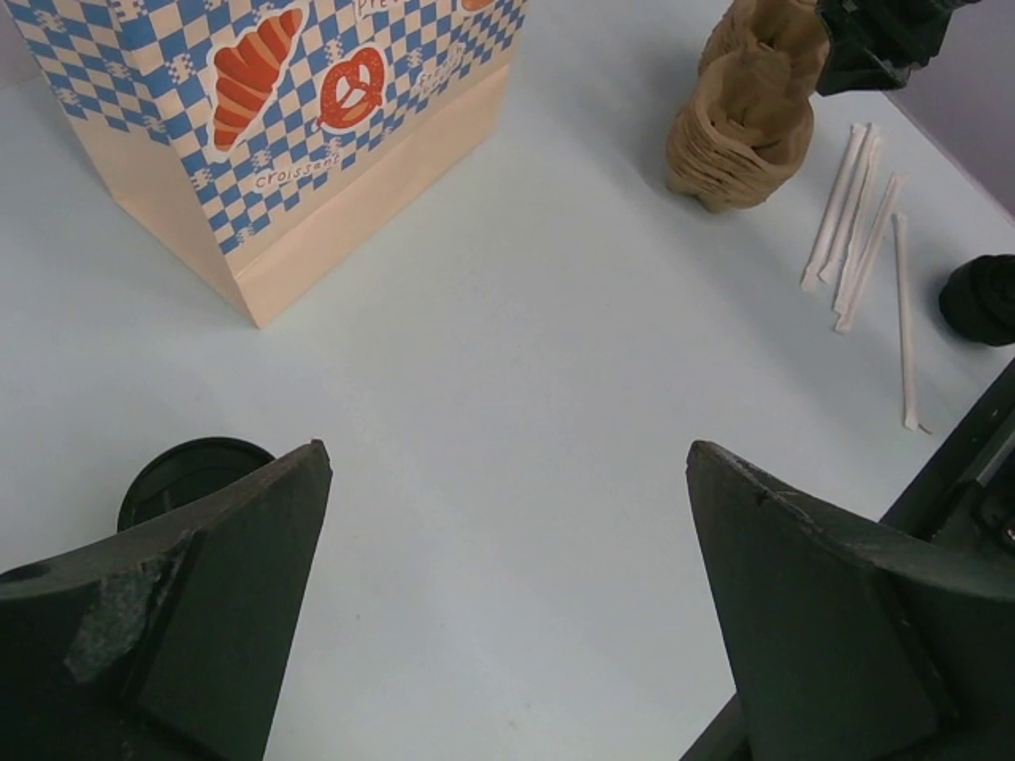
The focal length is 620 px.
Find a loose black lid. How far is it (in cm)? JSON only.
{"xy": [984, 300], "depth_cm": 57.0}
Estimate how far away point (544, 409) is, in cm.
48.2
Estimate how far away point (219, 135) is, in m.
0.296
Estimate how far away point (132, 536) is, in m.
0.091
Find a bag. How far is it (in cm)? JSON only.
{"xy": [287, 129], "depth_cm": 33.1}
